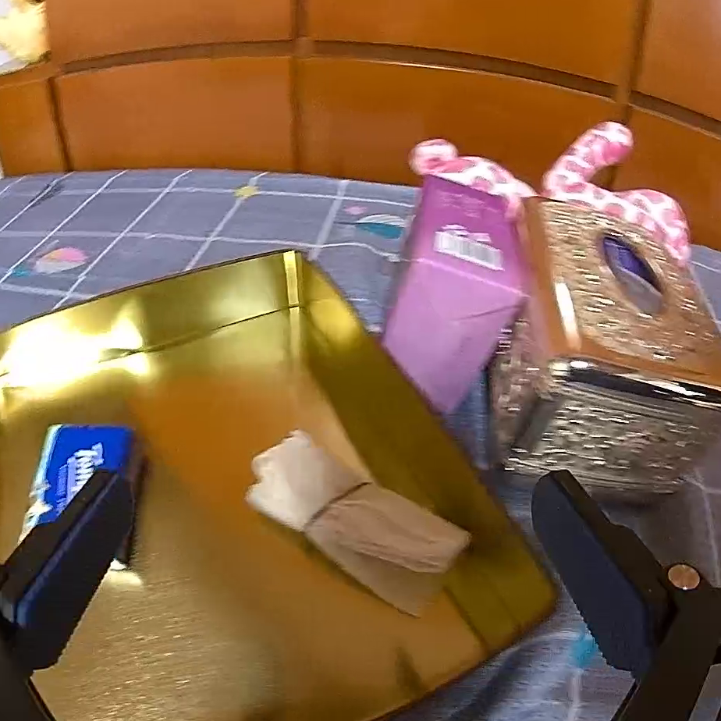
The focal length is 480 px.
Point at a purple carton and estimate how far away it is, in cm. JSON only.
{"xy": [459, 291], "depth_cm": 24.4}
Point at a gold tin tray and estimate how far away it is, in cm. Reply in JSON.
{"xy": [229, 658], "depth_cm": 18.3}
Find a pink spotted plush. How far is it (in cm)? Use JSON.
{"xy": [606, 143], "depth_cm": 33.3}
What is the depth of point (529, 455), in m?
0.225
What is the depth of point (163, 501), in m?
0.247
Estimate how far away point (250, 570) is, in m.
0.218
